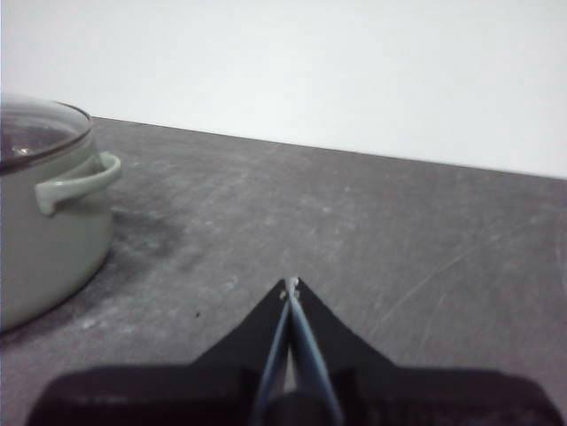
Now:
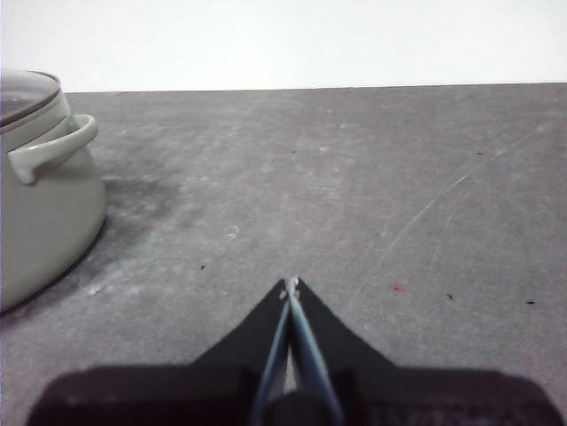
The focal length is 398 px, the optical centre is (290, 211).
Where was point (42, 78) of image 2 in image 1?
[75, 114]
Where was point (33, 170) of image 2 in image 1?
[55, 204]
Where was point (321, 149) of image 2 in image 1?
[324, 209]
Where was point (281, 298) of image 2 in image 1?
on the gripper
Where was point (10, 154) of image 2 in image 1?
[37, 186]
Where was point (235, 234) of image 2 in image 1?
[233, 285]
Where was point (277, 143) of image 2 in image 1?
[283, 197]
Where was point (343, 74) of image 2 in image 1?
[352, 139]
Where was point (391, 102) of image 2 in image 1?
[394, 172]
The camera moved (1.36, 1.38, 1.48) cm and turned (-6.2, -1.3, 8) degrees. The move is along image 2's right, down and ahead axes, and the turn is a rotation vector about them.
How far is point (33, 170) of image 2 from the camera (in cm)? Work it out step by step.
Same point in image 1: (55, 204)
Lens distortion: small
Without the rotation = (55, 204) rotated by (6.2, 1.3, -8) degrees = (65, 193)
Shift in x = 65 - 33 = 32 px
Pixels from centre = 65 - 290 = -225 px
Depth = (focal length * move right - pixels from centre * move ahead) / shift = (398 * 1.36 - (-225) * 1.48) / 32 = (541.28 - (-333)) / 32 = 874.28 / 32 = 27.3 cm
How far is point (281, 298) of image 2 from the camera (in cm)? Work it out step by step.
Same point in image 1: it moves with the camera, so can't triangulate
Estimated depth ≈ 11.0 cm
